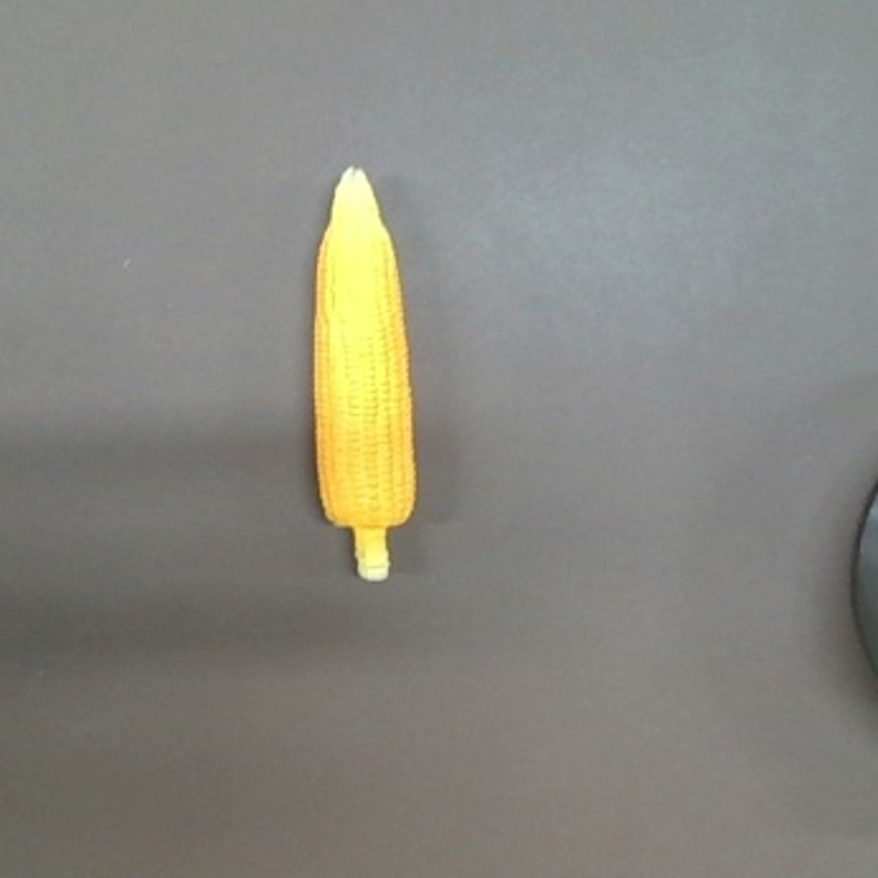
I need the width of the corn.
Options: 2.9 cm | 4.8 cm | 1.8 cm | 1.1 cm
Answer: 4.8 cm
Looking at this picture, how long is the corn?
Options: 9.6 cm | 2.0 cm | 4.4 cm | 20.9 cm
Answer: 20.9 cm
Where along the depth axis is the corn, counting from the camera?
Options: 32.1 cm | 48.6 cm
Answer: 48.6 cm
